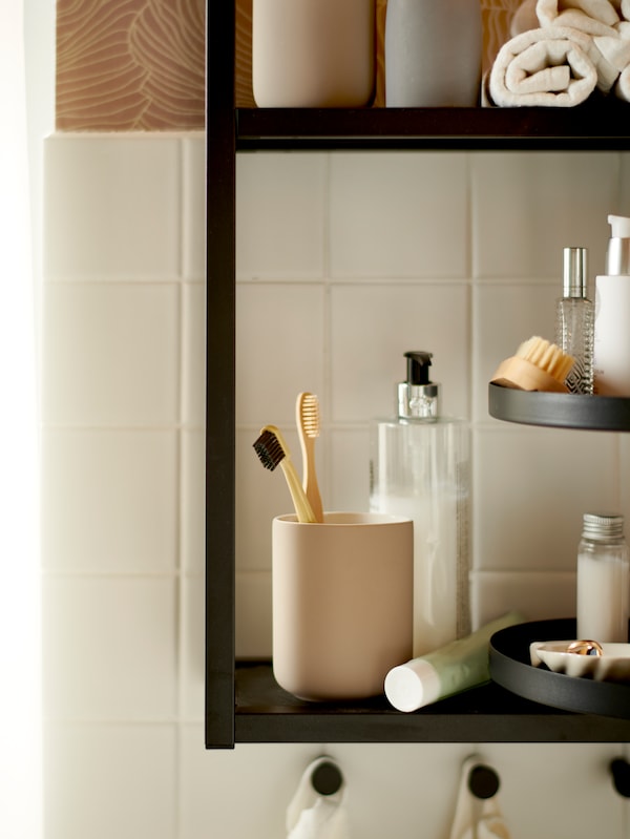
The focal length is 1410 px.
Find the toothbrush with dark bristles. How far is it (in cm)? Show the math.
Location: (281, 456)
Edge pixels: (263, 428), (311, 523)
Size in pixels = √((311 − 263)² + (523 − 428)²) = 106 px
True size ≈ 6.5 cm
Depth = focal length × true size / size in pixels = 1410 × 6.5 / 106 = 86.5 cm
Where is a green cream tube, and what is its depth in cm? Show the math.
Location: (445, 668)
Edge pixels: (391, 701), (523, 619)
Size in pixels = √((523 − 391)² + (701 − 619)²) = 155 px
True size ≈ 9.5 cm
Depth = focal length × true size / size in pixels = 1410 × 9.5 / 155 = 86.4 cm
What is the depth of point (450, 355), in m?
0.968
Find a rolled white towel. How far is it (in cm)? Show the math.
Location: (543, 69)
Edge pixels: (487, 83), (590, 59)
Size in pixels = √((590 − 487)² + (83 − 59)²) = 106 px
True size ≈ 6.2 cm
Depth = focal length × true size / size in pixels = 1410 × 6.2 / 106 = 82.5 cm
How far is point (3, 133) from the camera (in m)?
0.918
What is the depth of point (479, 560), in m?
0.969
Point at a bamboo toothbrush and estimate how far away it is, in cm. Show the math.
Location: (309, 447)
Edge pixels: (305, 393), (316, 520)
Size in pixels = √((316 − 305)² + (520 − 393)²) = 127 px
True size ≈ 8.0 cm
Depth = focal length × true size / size in pixels = 1410 × 8.0 / 127 = 88.8 cm
